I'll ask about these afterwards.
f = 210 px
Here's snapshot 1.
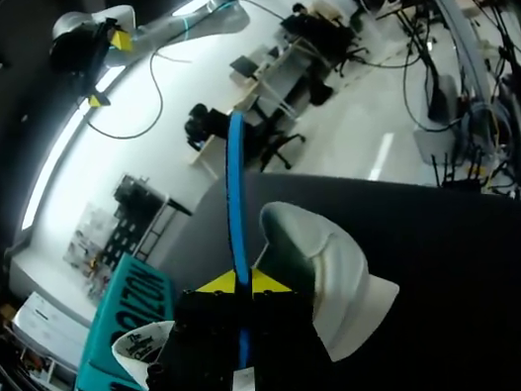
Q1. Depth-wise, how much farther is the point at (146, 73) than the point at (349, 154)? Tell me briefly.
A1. 1.0 meters behind.

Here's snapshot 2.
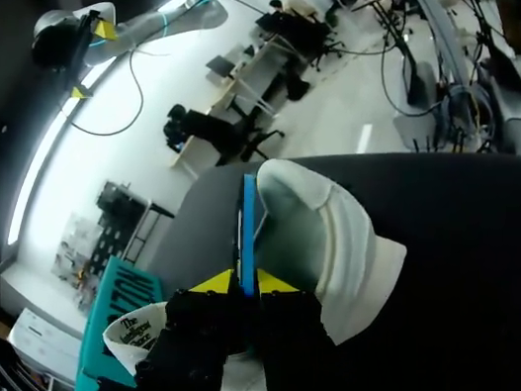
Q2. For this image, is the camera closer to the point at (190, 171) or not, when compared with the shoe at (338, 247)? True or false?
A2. False.

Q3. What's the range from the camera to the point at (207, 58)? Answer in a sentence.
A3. Its depth is about 2.9 meters.

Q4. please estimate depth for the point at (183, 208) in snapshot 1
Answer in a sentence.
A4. That's 2.8 meters.

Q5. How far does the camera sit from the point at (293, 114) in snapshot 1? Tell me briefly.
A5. Close to 2.8 meters.

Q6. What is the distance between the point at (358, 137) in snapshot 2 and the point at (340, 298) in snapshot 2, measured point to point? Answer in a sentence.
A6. It's about 1.5 meters.

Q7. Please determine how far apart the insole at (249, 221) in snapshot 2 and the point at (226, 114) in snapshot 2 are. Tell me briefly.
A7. Roughly 2.8 meters.

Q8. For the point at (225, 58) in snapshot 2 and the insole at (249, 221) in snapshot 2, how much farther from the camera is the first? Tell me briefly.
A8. Approximately 2.6 meters.

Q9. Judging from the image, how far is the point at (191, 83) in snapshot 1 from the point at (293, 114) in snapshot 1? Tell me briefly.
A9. Roughly 1.6 meters.

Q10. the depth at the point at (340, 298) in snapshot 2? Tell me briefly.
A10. Approximately 0.1 meters.

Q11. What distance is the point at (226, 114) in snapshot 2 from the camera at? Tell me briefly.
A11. About 2.6 meters from the camera.

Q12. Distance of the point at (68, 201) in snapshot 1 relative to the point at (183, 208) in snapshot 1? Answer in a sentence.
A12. The distance is about 1.9 meters.

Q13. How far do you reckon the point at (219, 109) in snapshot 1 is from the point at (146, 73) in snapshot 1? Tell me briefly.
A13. Somewhere around 1.3 meters.

